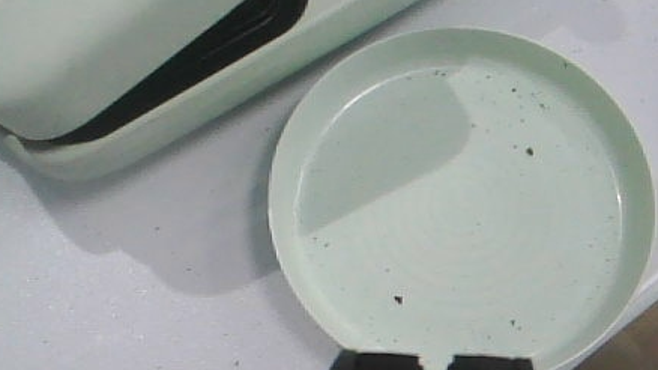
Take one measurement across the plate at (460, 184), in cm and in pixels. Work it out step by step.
Real size ≈ 18.4 cm
Edges: (271, 221), (653, 188)
Size in the image = √((653 − 271)² + (221 − 188)²) = 383 px
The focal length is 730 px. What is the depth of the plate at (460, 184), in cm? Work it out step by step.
Distance = focal length × real size / size in the image = 730 × 18.4 / 383 = 35.1 cm
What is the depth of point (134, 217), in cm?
36.0
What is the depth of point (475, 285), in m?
0.352
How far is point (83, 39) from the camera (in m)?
0.270
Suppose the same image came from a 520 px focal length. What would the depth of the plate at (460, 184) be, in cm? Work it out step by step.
Distance = focal length × real size / size in the image = 520 × 18.4 / 383 = 25.0 cm
